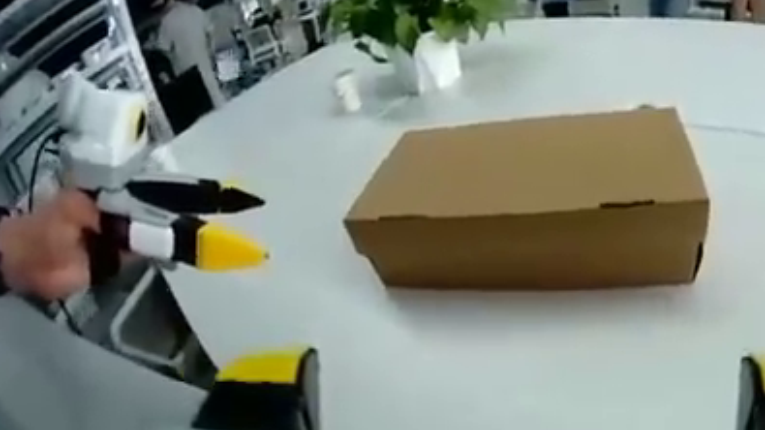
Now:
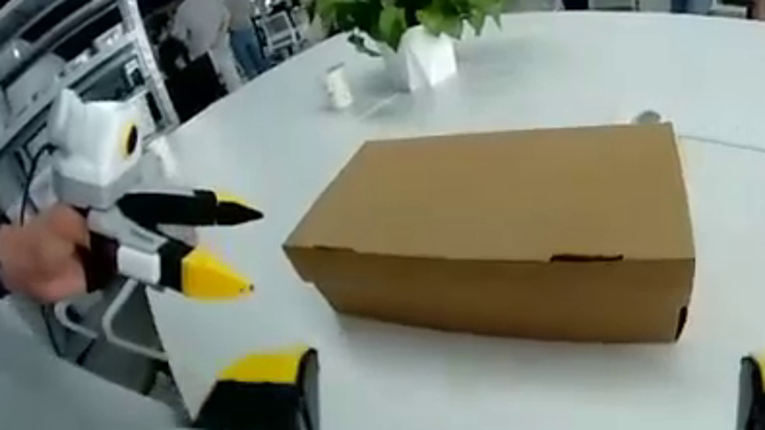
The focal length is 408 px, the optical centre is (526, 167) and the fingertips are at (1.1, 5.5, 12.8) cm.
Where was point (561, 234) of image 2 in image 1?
[593, 192]
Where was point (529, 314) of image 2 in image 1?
[568, 264]
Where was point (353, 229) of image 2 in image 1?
[412, 201]
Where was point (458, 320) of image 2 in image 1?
[495, 279]
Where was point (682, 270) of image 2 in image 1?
[699, 211]
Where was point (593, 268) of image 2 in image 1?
[625, 215]
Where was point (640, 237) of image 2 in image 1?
[661, 188]
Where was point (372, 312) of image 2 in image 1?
[415, 280]
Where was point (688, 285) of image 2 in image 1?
[704, 225]
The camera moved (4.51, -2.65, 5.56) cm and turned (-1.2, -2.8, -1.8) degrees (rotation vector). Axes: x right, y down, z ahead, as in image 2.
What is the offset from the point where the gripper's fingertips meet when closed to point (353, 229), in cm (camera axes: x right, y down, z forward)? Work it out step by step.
Match in image 1: (412, 201)
Lens distortion: too large to triangulate
Depth ≈ 27.8 cm
Right of the camera ≈ -12.7 cm
Down from the camera ≈ 4.6 cm
Offset = (right, down, depth) - fingertips = (-12.7, 4.6, 27.8) - (1.1, 5.5, 12.8) = (-13.8, -0.9, 15.0) cm
Is that point where the fingertips would close? no
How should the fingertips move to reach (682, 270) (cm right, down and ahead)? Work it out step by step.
Match in image 1: (699, 211)
Lens distortion: small
With the camera's turn undone = (699, 211) rotated by (1.2, 2.8, 1.8) degrees = (721, 209)
Shift in y = 209 - 270 = -61 px
Pixels from centre = 209 - 167 = 42 px
Depth = (focal length * move down - pixels from centre * move ahead) / shift = (408 * (-2.65) - 42 * 5.56) / (-61) = (-1081.2 - 233.52) / (-61) = -1314.72 / (-61) = 21.6 cm
Right of the camera ≈ 8.9 cm
Down from the camera ≈ 5.8 cm
Offset = (right, down, depth) - fingertips = (8.9, 5.8, 21.6) - (1.1, 5.5, 12.8) = (7.8, 0.3, 8.8) cm
Is that point where the fingertips would close? no
